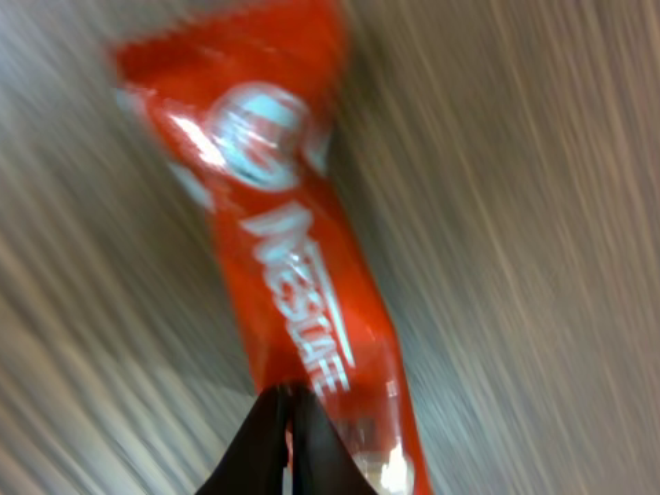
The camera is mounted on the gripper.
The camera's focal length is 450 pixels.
[request] lateral offset of the red-orange plastic packet from the gripper fingers? (in meters) Round it.
[reply] Left by 0.01 meters.
[request] Which direction along the image's vertical axis must the gripper shift to point at the red-orange plastic packet?
Options: up | down
[reply] up
